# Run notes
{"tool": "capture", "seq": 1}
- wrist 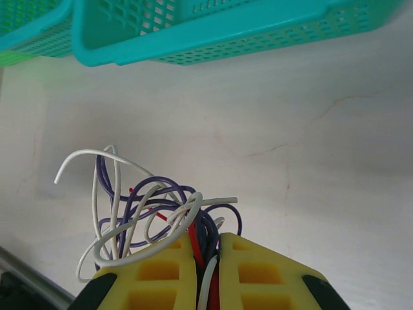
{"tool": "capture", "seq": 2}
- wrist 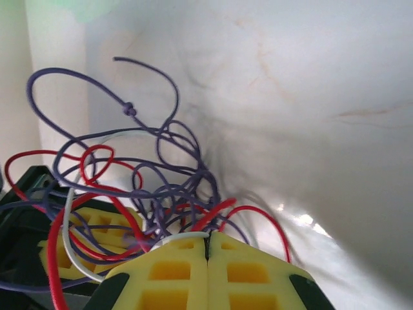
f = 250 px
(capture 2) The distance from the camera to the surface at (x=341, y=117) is 85 mm.
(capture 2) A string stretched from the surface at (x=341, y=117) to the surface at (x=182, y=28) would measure 101 mm.
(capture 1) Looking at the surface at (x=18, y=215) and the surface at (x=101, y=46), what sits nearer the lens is the surface at (x=101, y=46).
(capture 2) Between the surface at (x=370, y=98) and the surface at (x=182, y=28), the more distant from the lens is the surface at (x=182, y=28).
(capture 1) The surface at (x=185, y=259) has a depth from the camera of 71 mm.
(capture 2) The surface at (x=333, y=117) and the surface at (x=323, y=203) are 32 mm apart.
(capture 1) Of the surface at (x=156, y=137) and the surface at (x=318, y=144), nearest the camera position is the surface at (x=318, y=144).
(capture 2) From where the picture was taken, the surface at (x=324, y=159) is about 91 mm away.
